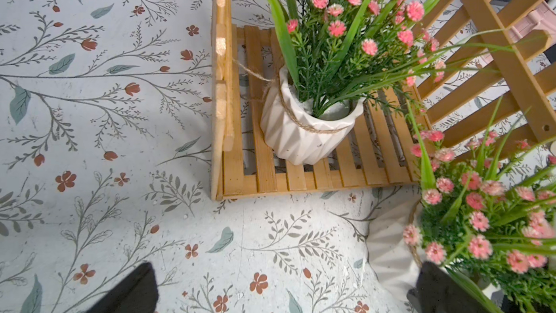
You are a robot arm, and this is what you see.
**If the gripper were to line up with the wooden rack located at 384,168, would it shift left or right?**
right

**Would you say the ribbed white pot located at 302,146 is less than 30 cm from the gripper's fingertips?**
yes

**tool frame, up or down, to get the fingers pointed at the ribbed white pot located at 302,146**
down

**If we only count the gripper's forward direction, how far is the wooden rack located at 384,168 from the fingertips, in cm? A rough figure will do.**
around 20 cm

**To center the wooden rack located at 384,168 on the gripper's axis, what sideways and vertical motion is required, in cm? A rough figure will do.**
12 cm right / 10 cm down

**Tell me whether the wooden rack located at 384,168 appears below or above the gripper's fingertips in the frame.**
above

